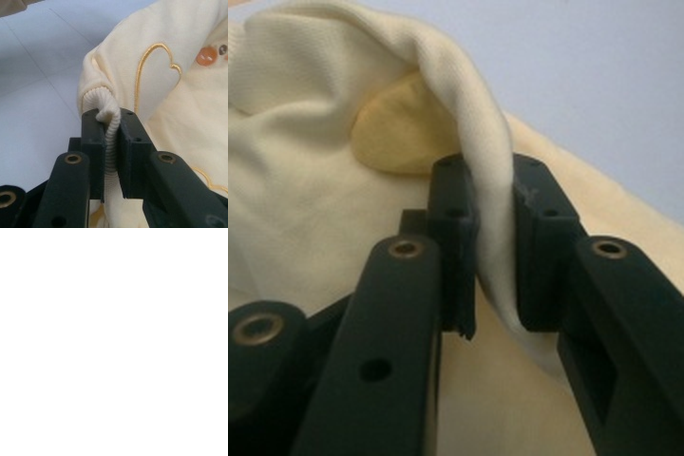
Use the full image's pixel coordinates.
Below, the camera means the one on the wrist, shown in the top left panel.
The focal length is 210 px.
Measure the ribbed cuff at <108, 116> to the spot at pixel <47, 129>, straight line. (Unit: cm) 14.3
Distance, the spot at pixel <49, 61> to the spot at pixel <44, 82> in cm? 4.6
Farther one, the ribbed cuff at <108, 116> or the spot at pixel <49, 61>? spot at pixel <49, 61>
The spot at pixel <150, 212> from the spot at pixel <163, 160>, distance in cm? 2.0
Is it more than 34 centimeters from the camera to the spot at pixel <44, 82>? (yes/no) no
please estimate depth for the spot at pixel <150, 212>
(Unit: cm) 7.6
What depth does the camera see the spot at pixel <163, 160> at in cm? 7.4
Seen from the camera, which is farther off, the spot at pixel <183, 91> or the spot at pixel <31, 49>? spot at pixel <31, 49>
